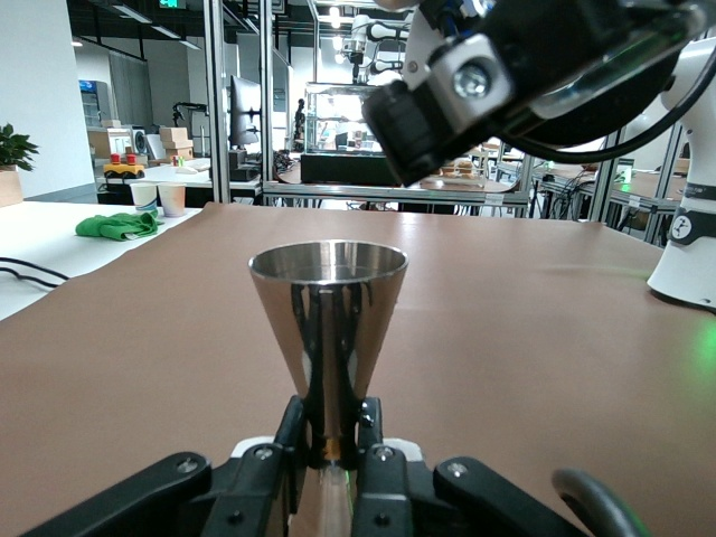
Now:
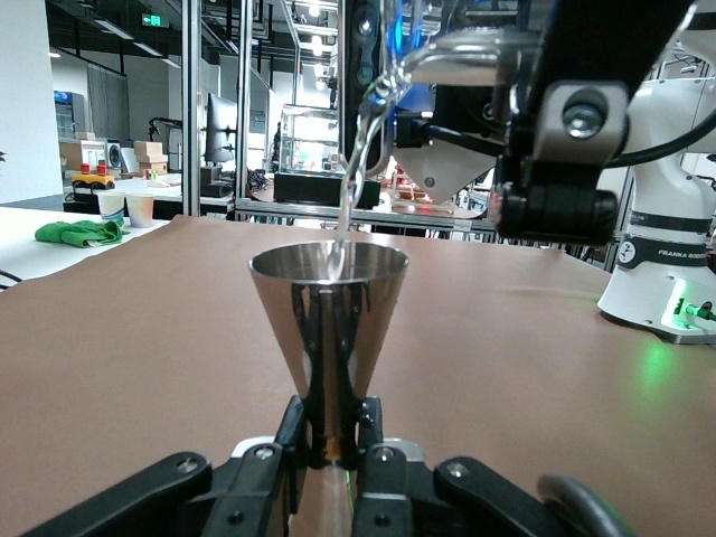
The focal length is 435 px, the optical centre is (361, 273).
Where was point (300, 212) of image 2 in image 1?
[326, 192]
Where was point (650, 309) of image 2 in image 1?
[708, 287]
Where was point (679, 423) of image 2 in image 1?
out of view
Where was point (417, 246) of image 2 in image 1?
[447, 224]
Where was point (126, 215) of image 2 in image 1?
[159, 204]
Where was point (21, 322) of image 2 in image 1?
[73, 322]
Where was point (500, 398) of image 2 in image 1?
[554, 389]
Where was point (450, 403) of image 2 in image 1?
[502, 396]
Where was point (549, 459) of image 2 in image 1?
[612, 455]
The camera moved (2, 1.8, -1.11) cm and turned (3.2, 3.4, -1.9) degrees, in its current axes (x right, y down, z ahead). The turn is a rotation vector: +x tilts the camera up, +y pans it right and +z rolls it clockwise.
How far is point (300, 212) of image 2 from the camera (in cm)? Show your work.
Same point in image 1: (326, 192)
Lens distortion: small
Without the rotation = (326, 192) rotated by (-3.2, -3.4, 1.9) degrees = (303, 215)
Shift in x = 303 − 300 = 3 px, too small to triangulate
Estimated depth ≈ 189.6 cm
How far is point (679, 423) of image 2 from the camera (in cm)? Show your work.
Same point in image 1: out of view, so can't triangulate
Estimated depth ≈ 44.0 cm
